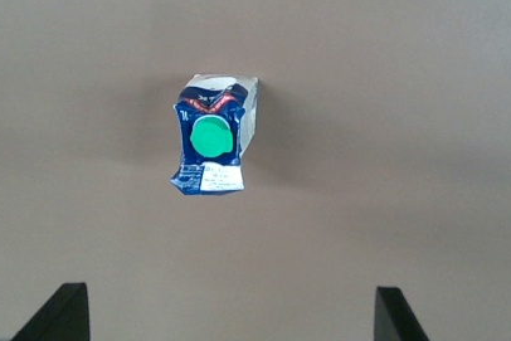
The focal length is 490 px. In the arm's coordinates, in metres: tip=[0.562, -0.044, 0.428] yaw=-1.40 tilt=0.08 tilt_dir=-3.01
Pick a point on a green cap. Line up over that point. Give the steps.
Green cap: at (210, 137)
Spot straight below the gripper: (256, 104)
Gap right in the picture ≈ -0.034 m
Gap up in the picture ≈ 0.002 m
Picture right, in the arm's axes = (cos(yaw), sin(yaw)) = (cos(-1.40), sin(-1.40)) = (0.170, -0.985)
Picture up, in the arm's axes = (-sin(yaw), cos(yaw)) = (0.985, 0.170)
Move = gap right * picture right + gap up * picture up = -0.034 * (0.170, -0.985) + 0.002 * (0.985, 0.170) = (-0.004, 0.034) m
Goal = tip + move = (0.562, -0.044) + (-0.004, 0.034) = (0.558, -0.010) m
Distance to move = sqrt((-0.004)^2 + 0.034^2) = 0.034 m
Lined up already (within 0.02 m)? 0.034 >= 0.02, so no
